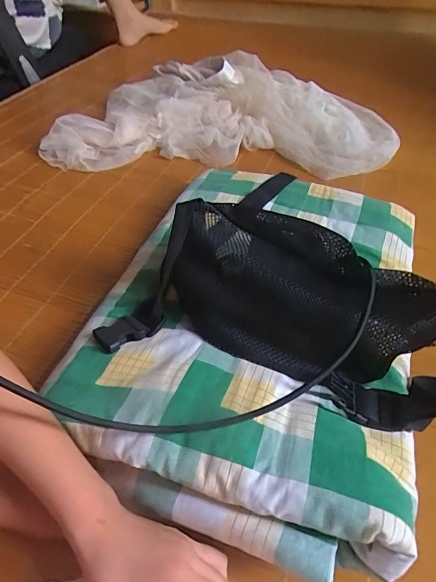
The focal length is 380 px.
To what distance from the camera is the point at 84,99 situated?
1148 mm

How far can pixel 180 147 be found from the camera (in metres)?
0.827

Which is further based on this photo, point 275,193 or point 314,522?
point 275,193

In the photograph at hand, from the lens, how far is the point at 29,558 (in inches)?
12.34

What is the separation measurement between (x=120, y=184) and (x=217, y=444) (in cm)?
58.8

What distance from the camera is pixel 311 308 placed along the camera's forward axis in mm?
362

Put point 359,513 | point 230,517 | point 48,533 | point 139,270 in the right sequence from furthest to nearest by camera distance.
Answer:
point 139,270
point 48,533
point 230,517
point 359,513

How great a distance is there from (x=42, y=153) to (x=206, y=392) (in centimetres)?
68.4

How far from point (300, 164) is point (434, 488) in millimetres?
623

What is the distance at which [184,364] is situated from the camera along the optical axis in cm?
35.3

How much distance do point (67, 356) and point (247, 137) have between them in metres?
0.673

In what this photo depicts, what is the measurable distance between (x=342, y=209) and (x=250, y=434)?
0.382 metres

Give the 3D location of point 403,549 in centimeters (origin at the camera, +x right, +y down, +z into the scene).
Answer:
(11.8, 16.5, 24.2)

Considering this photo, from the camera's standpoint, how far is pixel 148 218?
67.3 centimetres

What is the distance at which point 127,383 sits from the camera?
0.346 m

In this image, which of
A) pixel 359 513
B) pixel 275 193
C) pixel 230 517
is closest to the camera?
pixel 359 513

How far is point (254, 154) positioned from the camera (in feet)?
2.847

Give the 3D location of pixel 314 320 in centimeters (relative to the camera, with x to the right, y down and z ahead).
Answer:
(9.2, 2.8, 36.2)

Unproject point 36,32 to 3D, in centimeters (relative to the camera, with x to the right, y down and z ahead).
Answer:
(-56.7, -80.9, 118.5)

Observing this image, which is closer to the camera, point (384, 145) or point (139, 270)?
point (139, 270)

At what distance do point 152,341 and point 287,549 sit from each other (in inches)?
8.48

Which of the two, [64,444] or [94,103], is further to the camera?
[94,103]

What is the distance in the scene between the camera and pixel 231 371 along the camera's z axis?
0.354 meters
